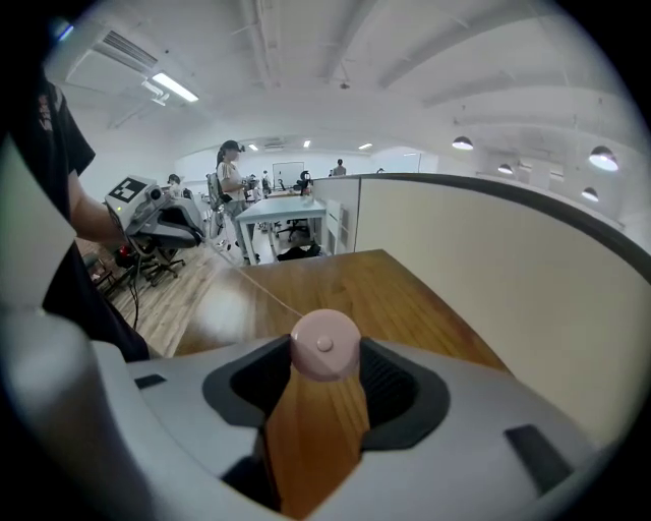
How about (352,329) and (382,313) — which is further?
(382,313)

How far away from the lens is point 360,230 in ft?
2.51

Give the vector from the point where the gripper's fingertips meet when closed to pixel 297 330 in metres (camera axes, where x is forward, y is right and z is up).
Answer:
(0.005, -0.017, -0.001)

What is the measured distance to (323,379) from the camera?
3.77 inches

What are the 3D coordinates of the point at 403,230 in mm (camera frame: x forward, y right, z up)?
(452, 237, 98)

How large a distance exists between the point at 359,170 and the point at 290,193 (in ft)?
9.90

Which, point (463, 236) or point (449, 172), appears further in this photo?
point (449, 172)

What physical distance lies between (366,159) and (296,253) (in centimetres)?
460.6

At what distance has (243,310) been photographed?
0.31 meters

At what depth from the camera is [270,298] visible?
34.6cm

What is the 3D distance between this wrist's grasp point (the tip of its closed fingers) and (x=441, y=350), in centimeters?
25.8

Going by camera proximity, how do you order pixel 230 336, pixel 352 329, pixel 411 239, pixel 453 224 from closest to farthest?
pixel 352 329
pixel 230 336
pixel 453 224
pixel 411 239

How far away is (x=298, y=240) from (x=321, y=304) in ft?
7.66

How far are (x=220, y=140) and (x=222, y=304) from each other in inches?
165.21

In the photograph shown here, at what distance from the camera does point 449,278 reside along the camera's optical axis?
0.991 ft

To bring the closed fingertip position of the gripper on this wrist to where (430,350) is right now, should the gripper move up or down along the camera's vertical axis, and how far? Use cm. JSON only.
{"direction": "down", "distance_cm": 10.5}

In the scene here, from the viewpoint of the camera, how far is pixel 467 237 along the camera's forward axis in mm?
248

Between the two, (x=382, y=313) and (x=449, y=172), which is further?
(x=449, y=172)

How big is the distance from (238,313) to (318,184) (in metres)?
1.74

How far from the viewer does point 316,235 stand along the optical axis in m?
2.36

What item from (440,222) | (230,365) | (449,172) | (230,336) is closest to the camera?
(230,365)

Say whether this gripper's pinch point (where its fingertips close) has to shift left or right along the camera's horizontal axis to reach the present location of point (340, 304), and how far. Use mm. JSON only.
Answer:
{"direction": "right", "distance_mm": 32}

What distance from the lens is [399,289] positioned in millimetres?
366

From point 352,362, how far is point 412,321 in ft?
0.78

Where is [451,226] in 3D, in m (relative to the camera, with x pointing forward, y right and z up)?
(0.284, 0.273, 0.078)

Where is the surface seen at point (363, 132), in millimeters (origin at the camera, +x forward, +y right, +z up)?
(3023, 846, 3123)

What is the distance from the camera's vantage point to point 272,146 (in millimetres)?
3631
